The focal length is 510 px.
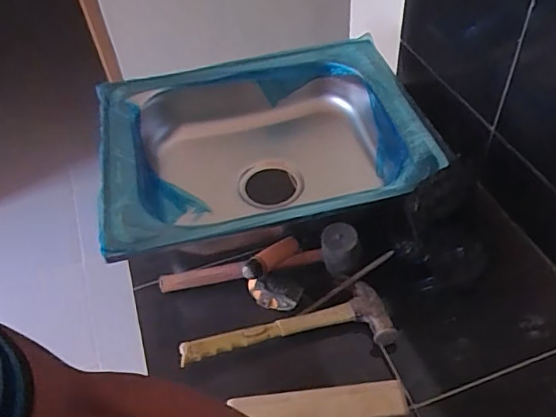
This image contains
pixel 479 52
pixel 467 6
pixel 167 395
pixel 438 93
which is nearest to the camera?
pixel 167 395

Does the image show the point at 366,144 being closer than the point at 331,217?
No

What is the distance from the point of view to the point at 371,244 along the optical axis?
72.1 centimetres

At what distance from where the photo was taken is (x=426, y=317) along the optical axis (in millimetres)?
687

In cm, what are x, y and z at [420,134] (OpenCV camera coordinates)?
(21.8, -11.4, 77.8)

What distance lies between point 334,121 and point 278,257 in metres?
0.367

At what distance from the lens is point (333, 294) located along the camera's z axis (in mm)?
712

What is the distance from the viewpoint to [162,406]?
33.3 centimetres

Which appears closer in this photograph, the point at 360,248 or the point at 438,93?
the point at 360,248

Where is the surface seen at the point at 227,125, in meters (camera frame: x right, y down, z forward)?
(-0.097, -0.160, 0.980)

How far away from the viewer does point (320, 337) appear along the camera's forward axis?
708 millimetres

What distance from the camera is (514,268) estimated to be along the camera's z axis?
675 millimetres

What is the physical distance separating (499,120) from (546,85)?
0.081 metres

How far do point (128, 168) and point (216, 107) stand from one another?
262 mm

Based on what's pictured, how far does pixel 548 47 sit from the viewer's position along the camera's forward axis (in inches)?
26.70

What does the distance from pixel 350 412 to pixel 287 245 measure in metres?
0.250

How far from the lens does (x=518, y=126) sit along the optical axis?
2.485 ft

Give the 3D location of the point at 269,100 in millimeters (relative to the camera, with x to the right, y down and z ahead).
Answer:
(-17, -216, 1016)

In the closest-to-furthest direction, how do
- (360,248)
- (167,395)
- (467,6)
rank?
(167,395) → (360,248) → (467,6)

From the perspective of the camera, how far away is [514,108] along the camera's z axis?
74.6cm

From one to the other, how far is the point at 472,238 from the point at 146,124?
1.940 ft

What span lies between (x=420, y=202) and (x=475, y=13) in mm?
560

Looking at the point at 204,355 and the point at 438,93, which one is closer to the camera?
the point at 204,355
